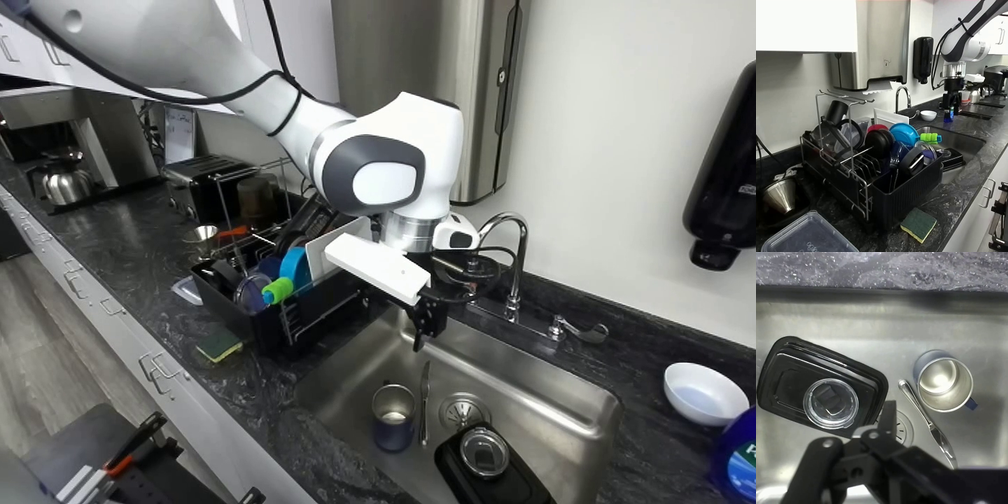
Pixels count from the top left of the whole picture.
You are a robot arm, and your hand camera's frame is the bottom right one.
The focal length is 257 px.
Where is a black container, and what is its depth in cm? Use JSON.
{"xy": [791, 381], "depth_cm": 42.6}
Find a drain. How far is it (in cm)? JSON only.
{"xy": [905, 428], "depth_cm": 51.6}
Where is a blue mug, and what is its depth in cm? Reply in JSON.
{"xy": [946, 386], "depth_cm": 49.3}
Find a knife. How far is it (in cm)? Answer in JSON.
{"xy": [923, 416], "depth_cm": 50.8}
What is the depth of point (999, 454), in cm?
54.5
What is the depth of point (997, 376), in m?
0.510
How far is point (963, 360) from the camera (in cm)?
49.7
